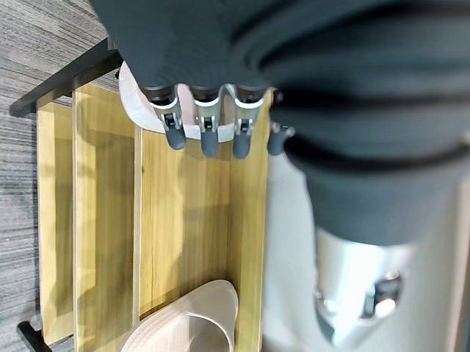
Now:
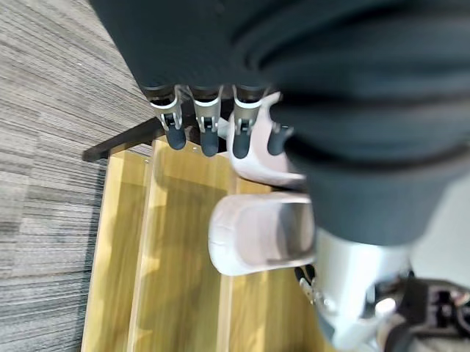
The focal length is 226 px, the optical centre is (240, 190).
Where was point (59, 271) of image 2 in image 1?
[8, 228]
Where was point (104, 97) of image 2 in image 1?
[26, 42]
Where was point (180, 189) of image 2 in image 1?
[111, 144]
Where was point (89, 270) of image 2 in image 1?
[37, 225]
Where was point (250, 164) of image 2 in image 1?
[149, 117]
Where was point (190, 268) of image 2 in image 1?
[131, 217]
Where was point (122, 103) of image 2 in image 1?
[48, 48]
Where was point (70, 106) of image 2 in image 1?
out of view
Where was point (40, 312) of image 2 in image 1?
out of view
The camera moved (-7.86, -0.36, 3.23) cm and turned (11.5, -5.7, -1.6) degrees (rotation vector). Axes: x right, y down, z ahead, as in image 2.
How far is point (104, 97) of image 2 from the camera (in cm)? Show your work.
In image 1: (26, 42)
Lens distortion: too large to triangulate
Estimated depth ≈ 53.9 cm
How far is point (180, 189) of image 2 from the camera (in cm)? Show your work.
In image 1: (111, 144)
Lens distortion: small
Without the rotation = (111, 144) rotated by (-11.5, 5.7, 1.6) degrees = (142, 188)
Shift in x = 142 - 180 = -38 px
Pixels from centre = 142 - 240 = -98 px
Depth = (focal length · move right - pixels from centre · move ahead) / shift = (226 · (-7.86) - (-98) · 3.23) / (-38) = (-1776.36 - (-316.54)) / (-38) = -1459.82 / (-38) = 38.4 cm
